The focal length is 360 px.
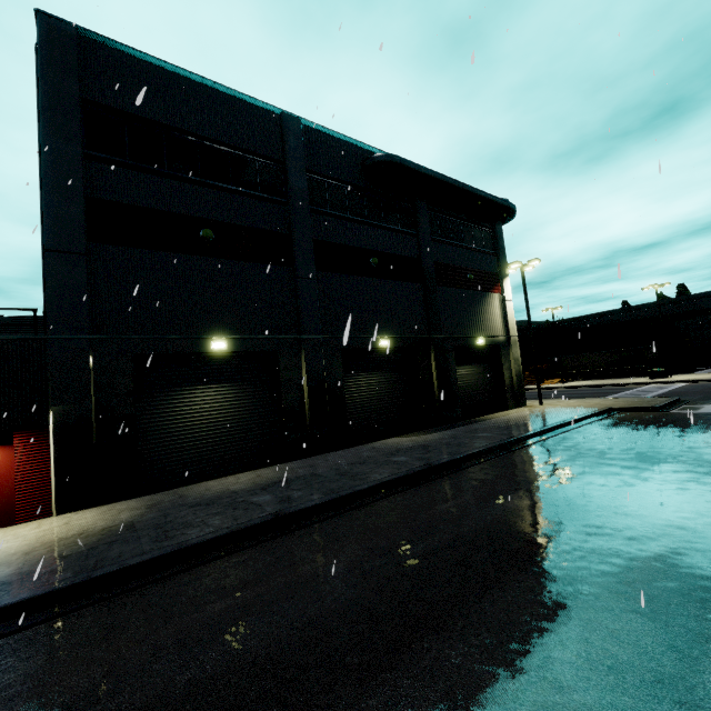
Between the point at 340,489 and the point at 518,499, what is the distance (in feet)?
14.2

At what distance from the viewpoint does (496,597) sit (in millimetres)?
4738

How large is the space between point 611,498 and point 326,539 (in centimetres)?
617

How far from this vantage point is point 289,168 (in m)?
15.4

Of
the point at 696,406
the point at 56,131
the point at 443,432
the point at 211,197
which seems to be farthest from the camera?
the point at 696,406

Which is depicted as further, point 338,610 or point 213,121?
point 213,121

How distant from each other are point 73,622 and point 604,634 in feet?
22.8

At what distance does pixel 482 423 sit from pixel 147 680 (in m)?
17.1

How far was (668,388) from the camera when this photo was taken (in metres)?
29.6

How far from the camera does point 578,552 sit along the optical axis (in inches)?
222

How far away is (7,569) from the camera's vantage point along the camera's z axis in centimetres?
654

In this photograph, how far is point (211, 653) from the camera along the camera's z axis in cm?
422

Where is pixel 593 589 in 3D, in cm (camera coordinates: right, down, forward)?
(314, 309, 469)

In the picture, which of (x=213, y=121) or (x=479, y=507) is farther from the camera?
(x=213, y=121)

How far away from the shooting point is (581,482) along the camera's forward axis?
348 inches

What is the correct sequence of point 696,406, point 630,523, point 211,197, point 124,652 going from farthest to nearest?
point 696,406, point 211,197, point 630,523, point 124,652

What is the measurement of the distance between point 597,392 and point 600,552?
32051 millimetres

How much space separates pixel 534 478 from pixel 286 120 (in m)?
16.9

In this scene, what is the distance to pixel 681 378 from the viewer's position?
3544 cm

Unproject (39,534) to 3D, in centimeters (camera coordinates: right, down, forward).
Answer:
(-733, 416, 825)

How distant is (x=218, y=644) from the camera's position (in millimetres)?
4363

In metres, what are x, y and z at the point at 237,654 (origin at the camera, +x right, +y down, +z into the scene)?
(-1.38, 3.50, 4.16)
